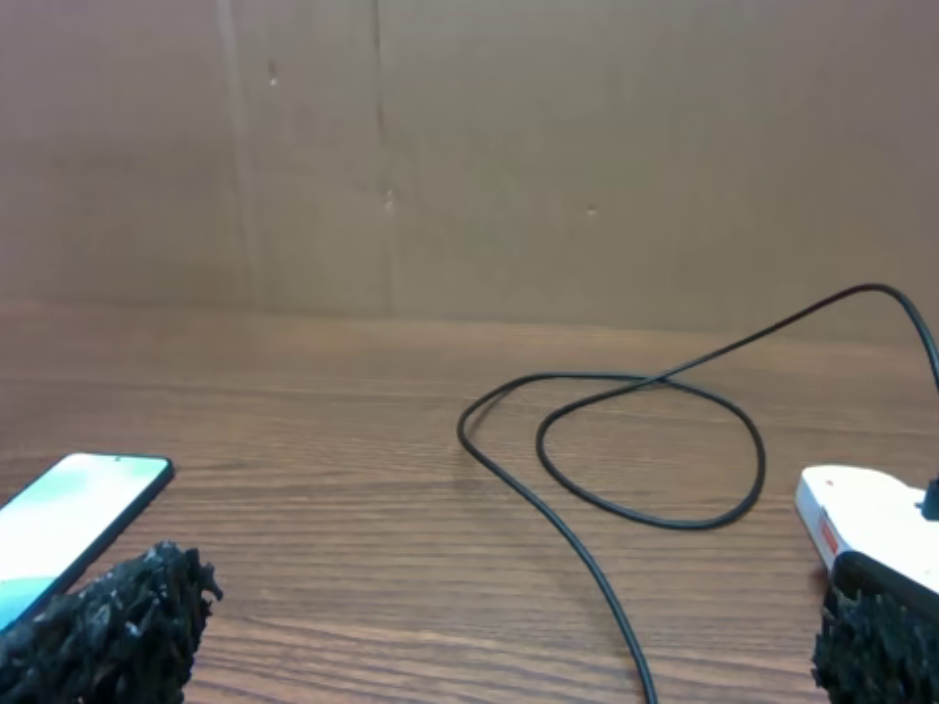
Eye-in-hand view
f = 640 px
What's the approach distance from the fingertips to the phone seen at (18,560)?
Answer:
18.0 centimetres
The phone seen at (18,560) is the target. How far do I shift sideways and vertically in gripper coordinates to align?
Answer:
26.4 centimetres to the left / 16.6 centimetres down
